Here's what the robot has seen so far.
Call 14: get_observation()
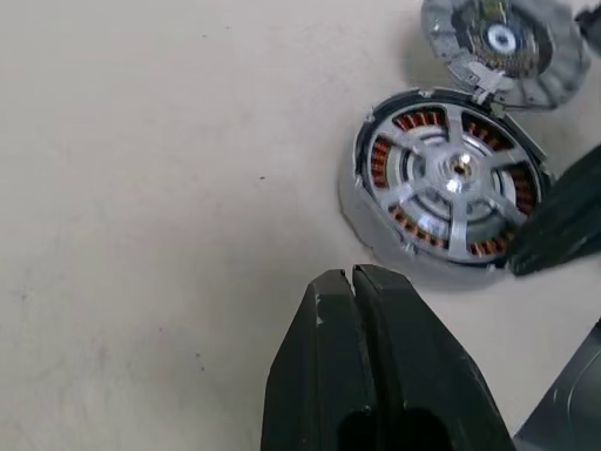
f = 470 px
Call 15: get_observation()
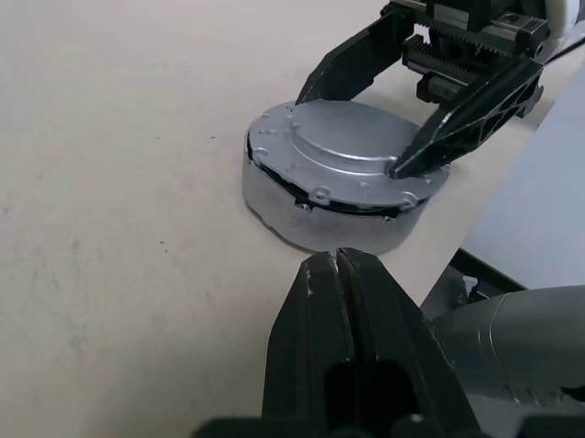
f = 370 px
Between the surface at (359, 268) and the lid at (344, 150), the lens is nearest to the surface at (359, 268).
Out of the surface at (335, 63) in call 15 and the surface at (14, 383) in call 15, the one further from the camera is the surface at (335, 63) in call 15.
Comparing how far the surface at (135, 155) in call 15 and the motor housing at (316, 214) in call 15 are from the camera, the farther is the surface at (135, 155) in call 15.
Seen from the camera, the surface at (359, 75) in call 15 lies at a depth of 186 millimeters.
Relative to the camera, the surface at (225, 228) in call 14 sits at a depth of 176 millimeters.
